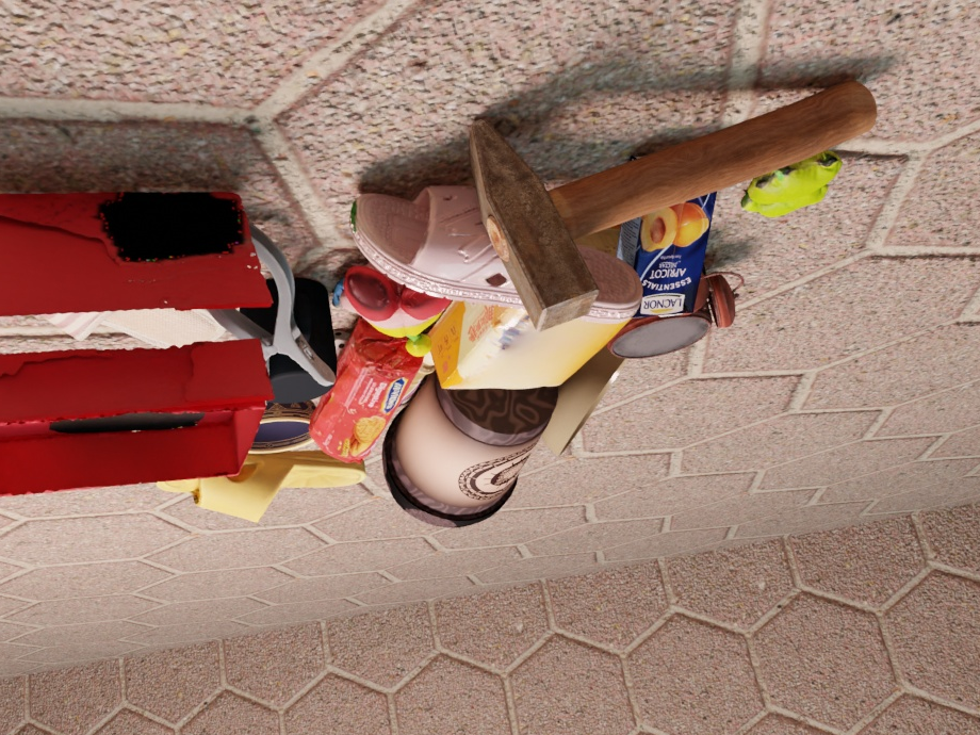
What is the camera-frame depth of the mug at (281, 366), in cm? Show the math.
Edge pixels: (296, 276), (296, 402)
Actual size across the line of sight ≈ 11.5 cm
Apparent size = 402 - 276 = 126 px
Focal length ≈ 980 px
Depth = focal length × actual size / apparent size = 980 × 11.5 / 126 = 89.4 cm
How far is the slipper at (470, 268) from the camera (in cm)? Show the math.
Edge pixels: (353, 235), (638, 277)
Actual size across the line of sight ≈ 22.2 cm
Apparent size = √((638 - 353)² + (277 - 235)²) = 288 px
Depth = focal length × actual size / apparent size = 980 × 22.2 / 288 = 75.5 cm
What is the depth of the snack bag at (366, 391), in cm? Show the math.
Edge pixels: (394, 337), (337, 459)
Actual size across the line of sight ≈ 14.0 cm
Apparent size = √((394 - 337)² + (459 - 337)²) = 135 px
Depth = focal length × actual size / apparent size = 980 × 14.0 / 135 = 101.6 cm
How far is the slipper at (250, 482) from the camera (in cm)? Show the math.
Edge pixels: (157, 485), (365, 474)
Actual size across the line of sight ≈ 25.4 cm
Apparent size = √((365 - 157)² + (485 - 474)²) = 208 px
Depth = focal length × actual size / apparent size = 980 × 25.4 / 208 = 119.7 cm
